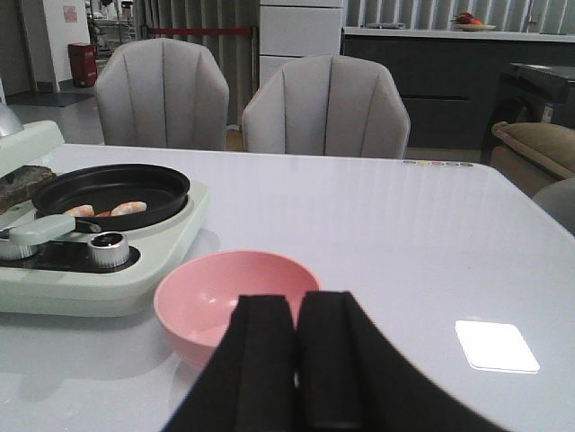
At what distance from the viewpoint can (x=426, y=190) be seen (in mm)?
746

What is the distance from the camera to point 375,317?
426 millimetres

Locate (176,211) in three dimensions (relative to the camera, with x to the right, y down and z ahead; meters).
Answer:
(-0.119, 0.007, 0.483)

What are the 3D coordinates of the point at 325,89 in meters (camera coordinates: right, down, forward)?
(0.123, -0.353, 1.349)

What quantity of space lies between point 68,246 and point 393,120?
3.253 ft

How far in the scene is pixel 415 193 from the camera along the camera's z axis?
73.6 centimetres

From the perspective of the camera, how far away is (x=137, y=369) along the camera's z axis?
355 mm

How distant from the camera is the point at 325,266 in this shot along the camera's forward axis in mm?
509

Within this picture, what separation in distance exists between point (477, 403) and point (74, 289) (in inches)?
12.84

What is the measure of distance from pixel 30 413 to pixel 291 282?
0.714ft

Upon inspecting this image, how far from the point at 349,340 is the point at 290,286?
308 millimetres

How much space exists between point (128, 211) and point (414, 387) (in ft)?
1.481

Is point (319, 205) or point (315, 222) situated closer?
point (315, 222)

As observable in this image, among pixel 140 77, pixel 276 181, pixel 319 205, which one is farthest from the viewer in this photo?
pixel 140 77

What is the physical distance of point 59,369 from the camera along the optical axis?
355 millimetres

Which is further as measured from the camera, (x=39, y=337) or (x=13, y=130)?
(x=13, y=130)

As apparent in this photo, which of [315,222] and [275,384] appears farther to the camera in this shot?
[315,222]

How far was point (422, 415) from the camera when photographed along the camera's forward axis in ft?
0.215

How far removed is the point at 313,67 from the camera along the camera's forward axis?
134.2 cm

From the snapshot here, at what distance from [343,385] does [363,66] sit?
1.330 meters

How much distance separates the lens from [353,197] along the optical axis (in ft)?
2.321

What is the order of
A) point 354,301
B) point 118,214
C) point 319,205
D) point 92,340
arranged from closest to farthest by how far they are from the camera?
point 354,301 < point 92,340 < point 118,214 < point 319,205

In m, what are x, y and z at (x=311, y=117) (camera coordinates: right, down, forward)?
(0.080, -0.269, 1.349)
